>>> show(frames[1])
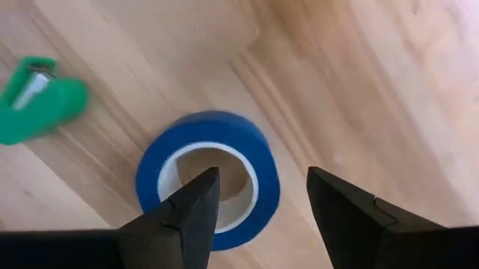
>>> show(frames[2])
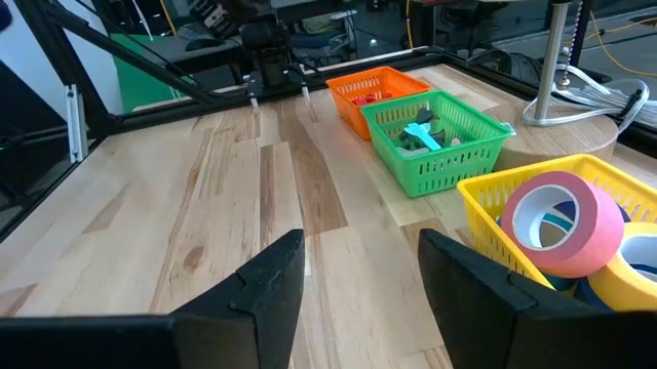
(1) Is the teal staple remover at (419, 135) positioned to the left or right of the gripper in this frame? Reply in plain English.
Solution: The teal staple remover at (419, 135) lies to the gripper's right.
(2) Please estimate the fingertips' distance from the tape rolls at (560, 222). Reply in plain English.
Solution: Measured from the fingertips, the tape rolls at (560, 222) is 19.5 cm away.
